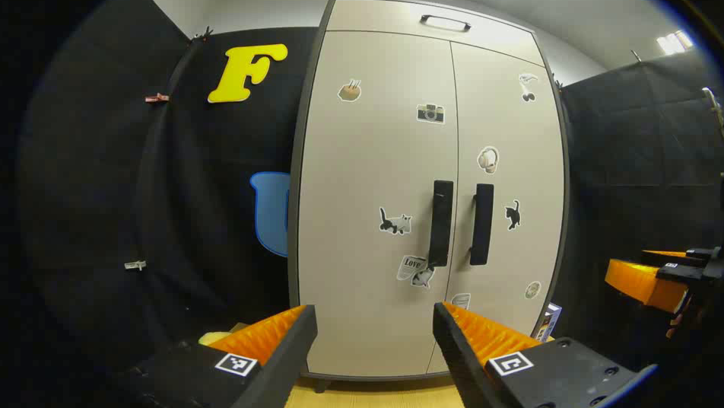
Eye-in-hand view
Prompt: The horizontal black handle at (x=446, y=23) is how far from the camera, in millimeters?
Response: 360

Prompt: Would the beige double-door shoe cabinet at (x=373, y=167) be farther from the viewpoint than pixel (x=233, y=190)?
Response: No.

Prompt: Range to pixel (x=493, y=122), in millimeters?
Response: 364

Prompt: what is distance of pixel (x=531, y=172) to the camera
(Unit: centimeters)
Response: 36.3

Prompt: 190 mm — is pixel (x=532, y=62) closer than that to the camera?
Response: No.

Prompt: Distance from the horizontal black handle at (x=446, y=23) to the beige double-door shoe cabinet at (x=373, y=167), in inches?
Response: 16.0

